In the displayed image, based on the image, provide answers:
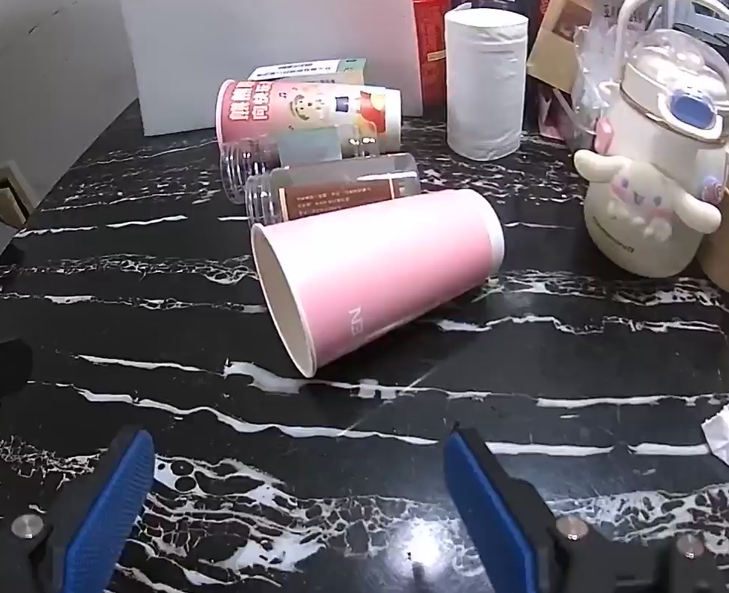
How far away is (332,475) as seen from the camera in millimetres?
227

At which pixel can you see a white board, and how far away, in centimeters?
(270,10), 41.2 centimeters

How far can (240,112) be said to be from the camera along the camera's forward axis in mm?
375

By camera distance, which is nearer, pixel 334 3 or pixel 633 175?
pixel 633 175

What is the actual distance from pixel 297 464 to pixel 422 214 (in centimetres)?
15.4

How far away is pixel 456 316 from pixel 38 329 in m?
0.332

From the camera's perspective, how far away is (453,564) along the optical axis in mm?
191

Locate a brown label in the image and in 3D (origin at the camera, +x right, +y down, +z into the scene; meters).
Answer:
(335, 195), at (-0.019, -0.068, 0.304)

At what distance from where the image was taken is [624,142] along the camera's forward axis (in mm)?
243

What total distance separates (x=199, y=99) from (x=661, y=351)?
535 millimetres

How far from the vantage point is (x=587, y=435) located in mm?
228

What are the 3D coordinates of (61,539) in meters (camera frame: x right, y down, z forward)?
(-0.055, 0.046, 0.063)

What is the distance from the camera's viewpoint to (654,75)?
20.8 centimetres

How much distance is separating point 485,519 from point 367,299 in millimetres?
148

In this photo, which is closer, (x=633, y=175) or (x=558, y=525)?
(x=558, y=525)

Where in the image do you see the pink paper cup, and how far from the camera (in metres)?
[378, 278], 0.231 metres

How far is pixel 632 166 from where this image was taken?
23.6 centimetres

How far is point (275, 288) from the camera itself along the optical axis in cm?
27.2

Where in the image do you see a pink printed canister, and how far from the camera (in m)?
[308,111], 0.378 m

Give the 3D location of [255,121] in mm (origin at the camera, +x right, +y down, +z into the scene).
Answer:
(-93, -156, 377)

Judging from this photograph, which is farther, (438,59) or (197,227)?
(438,59)
